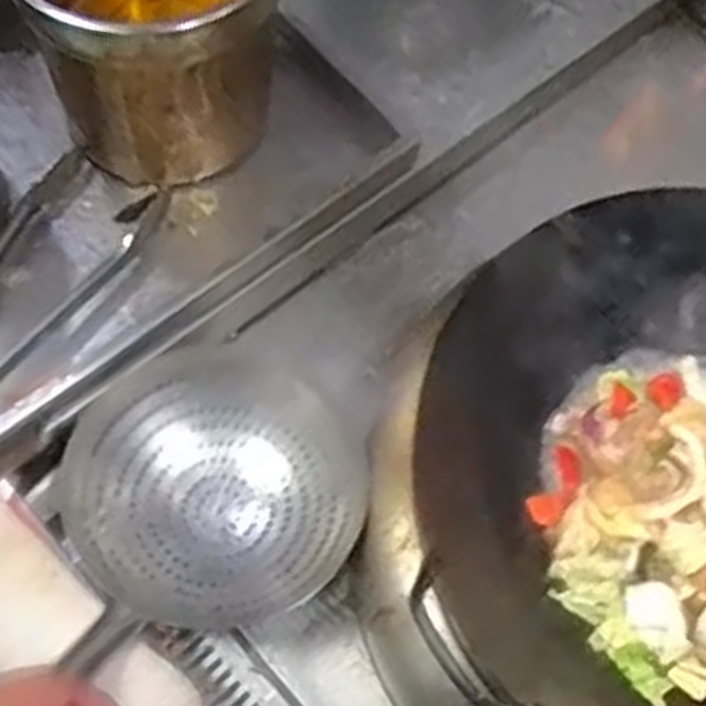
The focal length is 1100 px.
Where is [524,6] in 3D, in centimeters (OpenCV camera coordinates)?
(16.5, -33.3, 112.8)

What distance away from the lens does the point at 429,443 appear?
77.0cm

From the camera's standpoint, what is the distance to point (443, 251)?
1055mm

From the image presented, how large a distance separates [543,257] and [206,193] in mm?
334

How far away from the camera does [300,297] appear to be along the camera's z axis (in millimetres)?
1009

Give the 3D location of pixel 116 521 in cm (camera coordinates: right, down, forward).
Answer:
(-19.5, 13.8, 88.5)

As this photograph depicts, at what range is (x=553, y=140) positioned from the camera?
1.111 meters

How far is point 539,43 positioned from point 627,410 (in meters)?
0.452

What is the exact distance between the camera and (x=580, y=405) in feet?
2.711

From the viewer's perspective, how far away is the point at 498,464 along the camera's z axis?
2.558ft

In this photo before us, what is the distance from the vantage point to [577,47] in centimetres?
113.2

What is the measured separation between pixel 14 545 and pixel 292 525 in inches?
8.75

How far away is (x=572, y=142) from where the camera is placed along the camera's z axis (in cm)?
111.2

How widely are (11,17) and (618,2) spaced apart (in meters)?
0.598

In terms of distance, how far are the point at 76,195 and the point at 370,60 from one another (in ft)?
0.981

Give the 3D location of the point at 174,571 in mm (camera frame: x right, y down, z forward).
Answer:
(-145, 177, 868)

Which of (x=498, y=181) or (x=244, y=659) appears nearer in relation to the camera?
(x=244, y=659)

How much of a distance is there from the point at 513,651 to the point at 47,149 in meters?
0.638

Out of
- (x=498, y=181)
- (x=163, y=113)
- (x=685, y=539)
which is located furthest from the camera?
(x=498, y=181)

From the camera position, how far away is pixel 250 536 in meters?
0.884

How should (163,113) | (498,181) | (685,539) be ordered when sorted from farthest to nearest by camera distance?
(498,181)
(163,113)
(685,539)

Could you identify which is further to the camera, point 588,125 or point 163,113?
point 588,125

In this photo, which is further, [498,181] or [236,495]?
[498,181]
